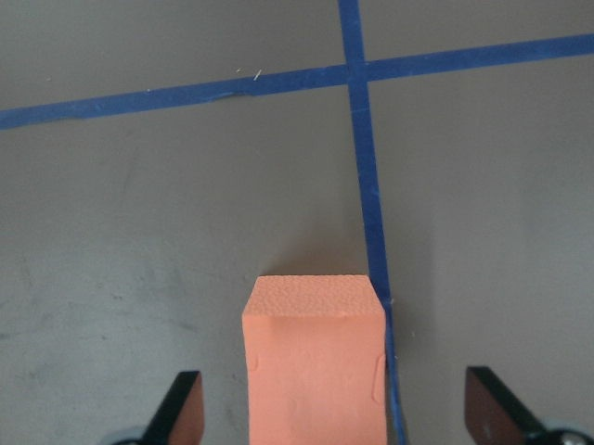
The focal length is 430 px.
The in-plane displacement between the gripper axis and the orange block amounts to 0.6cm left and 1.6cm up.
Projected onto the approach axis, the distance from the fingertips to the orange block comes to 0.9cm.
